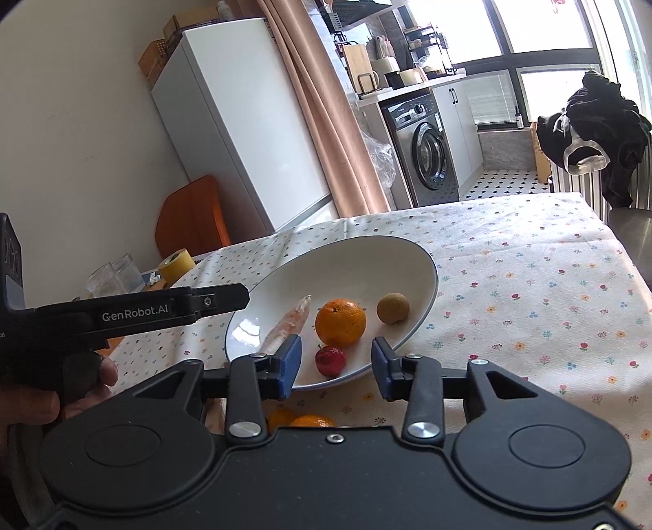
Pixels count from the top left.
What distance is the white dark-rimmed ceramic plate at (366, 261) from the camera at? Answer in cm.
33.1 centimeters.

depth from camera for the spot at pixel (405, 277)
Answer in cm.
28.6 centimeters.

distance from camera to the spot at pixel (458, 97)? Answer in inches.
78.8 inches.

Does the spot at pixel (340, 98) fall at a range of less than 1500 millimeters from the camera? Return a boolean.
True

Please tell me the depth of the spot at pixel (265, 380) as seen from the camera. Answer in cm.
9.1 centimeters.

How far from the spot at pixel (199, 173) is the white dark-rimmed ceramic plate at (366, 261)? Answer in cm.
118.9 centimeters.

